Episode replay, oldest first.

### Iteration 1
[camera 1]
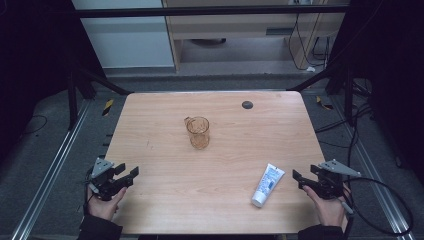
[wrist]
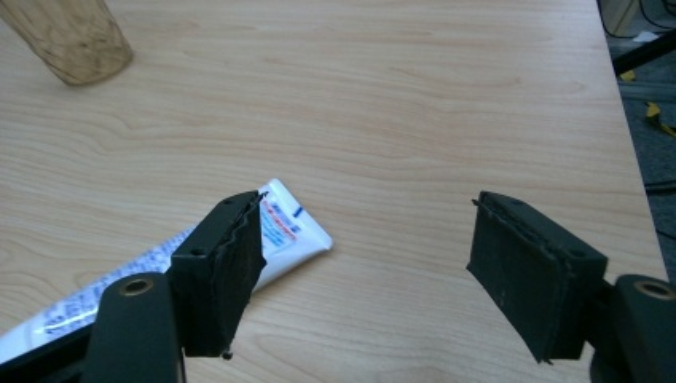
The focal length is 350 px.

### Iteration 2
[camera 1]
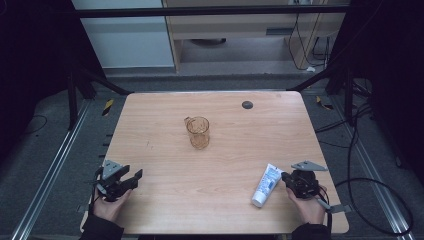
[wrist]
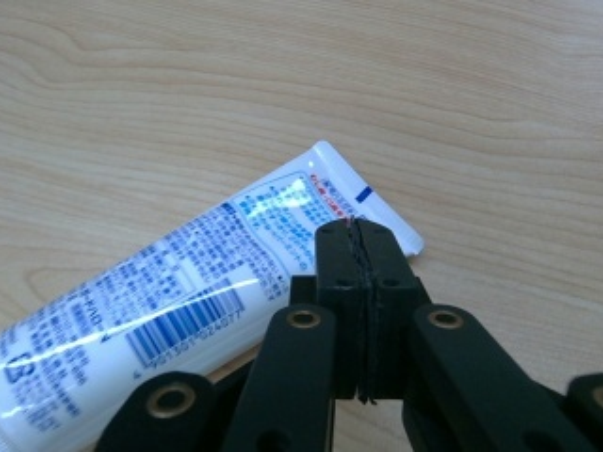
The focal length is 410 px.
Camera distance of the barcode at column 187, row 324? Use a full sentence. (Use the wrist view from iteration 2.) The distance between the camera and the barcode at column 187, row 324 comes out to 12.0 cm.
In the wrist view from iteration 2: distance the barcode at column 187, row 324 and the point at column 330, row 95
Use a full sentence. The actual distance between the barcode at column 187, row 324 and the point at column 330, row 95 is close to 12.3 cm.
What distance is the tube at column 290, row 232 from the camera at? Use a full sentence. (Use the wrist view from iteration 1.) In camera coordinates, the tube at column 290, row 232 has a depth of 18.9 cm.
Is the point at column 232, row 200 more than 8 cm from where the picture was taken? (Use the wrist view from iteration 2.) yes
